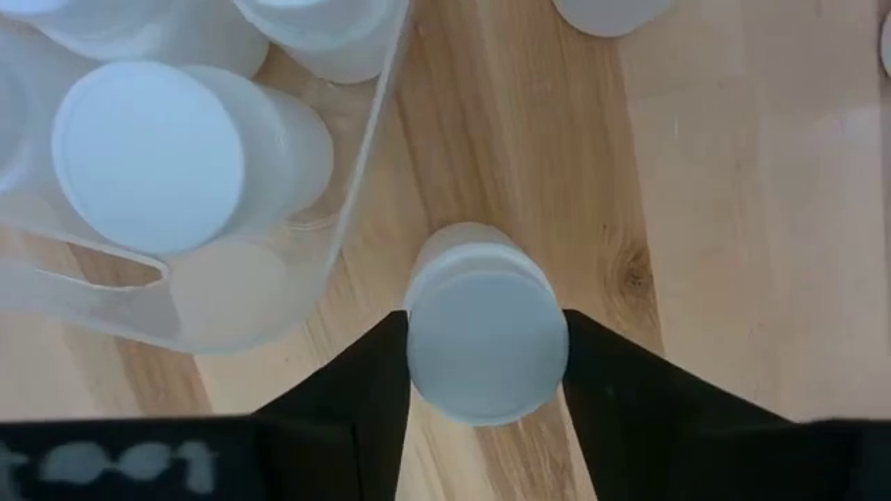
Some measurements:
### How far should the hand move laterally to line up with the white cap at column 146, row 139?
Something like 2.6 in left.

